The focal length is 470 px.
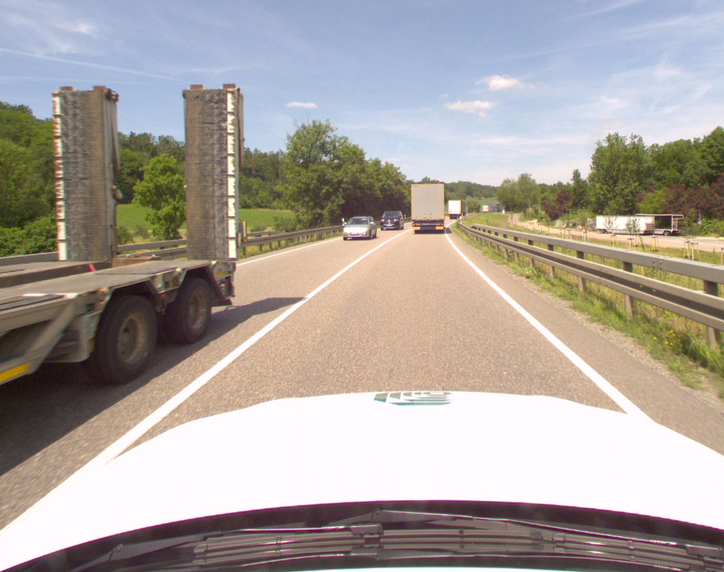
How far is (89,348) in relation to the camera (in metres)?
4.21

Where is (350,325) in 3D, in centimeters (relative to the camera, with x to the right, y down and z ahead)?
(-13, 52, 684)

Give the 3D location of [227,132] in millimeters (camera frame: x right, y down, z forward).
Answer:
(-2182, -2474, 7708)

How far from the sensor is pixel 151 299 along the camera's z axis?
5.07m

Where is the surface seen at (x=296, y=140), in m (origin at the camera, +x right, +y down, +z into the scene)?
(-7.27, -16.01, 52.18)

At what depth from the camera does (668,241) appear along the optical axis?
61999 mm

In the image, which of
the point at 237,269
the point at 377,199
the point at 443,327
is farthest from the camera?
the point at 377,199

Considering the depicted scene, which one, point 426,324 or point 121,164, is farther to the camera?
point 121,164

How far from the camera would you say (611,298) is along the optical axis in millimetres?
8176

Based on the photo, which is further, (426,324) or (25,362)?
(426,324)

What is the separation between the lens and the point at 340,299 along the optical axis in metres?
8.97

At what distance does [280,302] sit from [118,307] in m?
4.27

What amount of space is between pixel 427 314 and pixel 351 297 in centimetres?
221

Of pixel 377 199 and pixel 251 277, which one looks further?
pixel 377 199

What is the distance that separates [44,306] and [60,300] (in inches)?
5.6

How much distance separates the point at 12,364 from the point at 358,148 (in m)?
60.0

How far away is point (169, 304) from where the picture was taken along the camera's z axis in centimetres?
541

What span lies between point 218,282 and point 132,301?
2.03m

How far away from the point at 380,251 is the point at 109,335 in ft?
53.2

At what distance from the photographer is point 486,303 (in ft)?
26.5

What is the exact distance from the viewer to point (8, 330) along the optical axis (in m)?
3.40

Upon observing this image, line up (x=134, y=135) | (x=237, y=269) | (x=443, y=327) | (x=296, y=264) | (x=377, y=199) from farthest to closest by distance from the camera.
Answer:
(x=377, y=199)
(x=296, y=264)
(x=134, y=135)
(x=237, y=269)
(x=443, y=327)

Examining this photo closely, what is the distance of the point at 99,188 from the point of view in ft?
26.5
